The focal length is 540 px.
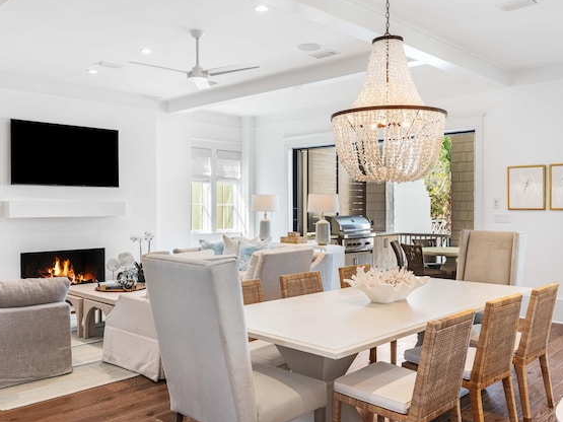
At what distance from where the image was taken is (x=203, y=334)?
7.05ft

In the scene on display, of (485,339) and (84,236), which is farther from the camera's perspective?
(84,236)

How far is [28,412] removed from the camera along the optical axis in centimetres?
321

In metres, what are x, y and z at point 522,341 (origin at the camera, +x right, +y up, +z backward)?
(1.35, -0.73, -3.03)

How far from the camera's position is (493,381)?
269 cm

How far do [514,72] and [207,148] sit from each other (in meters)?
4.52

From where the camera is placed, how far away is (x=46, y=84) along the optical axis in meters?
6.43

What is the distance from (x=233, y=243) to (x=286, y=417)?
406cm

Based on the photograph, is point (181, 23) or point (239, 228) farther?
point (239, 228)

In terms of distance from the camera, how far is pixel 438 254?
22.2ft

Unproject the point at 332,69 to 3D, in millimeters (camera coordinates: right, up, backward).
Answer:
(536, 1496, -5697)

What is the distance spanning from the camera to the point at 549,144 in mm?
5819

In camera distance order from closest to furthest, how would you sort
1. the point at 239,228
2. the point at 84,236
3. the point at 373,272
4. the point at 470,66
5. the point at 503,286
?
the point at 373,272 → the point at 503,286 → the point at 470,66 → the point at 84,236 → the point at 239,228

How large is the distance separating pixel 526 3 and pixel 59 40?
3.93m

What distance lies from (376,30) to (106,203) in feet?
13.9

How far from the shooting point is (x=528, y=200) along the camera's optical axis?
5966mm

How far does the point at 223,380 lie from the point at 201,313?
0.92ft

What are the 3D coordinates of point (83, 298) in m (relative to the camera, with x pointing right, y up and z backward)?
(-1.86, -0.82, -5.03)

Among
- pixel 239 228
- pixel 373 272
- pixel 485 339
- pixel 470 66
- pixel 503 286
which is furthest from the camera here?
pixel 239 228

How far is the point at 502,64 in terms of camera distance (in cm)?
575

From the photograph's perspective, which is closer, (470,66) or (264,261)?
(264,261)

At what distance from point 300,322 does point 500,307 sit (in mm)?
948

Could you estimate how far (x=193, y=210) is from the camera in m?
8.33
